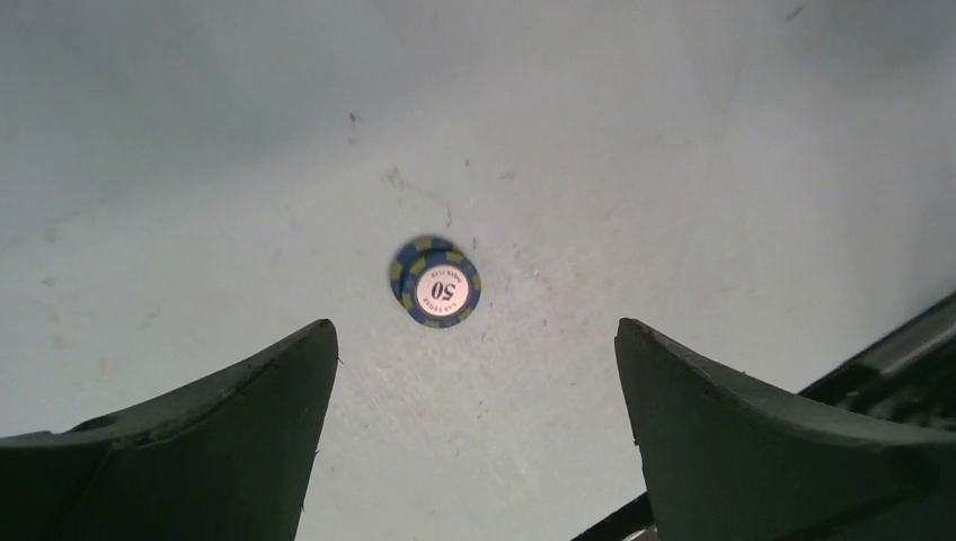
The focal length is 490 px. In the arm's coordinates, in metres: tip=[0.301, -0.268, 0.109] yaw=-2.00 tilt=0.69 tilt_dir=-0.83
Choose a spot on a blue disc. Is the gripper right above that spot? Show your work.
Blue disc: at (443, 281)
Spot straight below the gripper: (420, 264)
Offset right in the picture ≈ 0.011 m
Offset up in the picture ≈ -0.009 m
Picture right, in the arm's axes = (cos(yaw), sin(yaw)) = (cos(-2.00), sin(-2.00)) = (-0.416, -0.909)
Picture up, in the arm's axes = (-sin(yaw), cos(yaw)) = (0.909, -0.416)
Move = offset right * picture right + offset up * picture up = 0.011 * (-0.416, -0.909) + (-0.009) * (0.909, -0.416) = (-0.013, -0.006) m
Goal = tip + move = (0.301, -0.268) + (-0.013, -0.006) = (0.288, -0.274) m
Distance to move = sqrt((-0.013)^2 + (-0.006)^2) = 0.014 m
Lined up (within 0.02 m)? 0.014 < 0.02, so yes
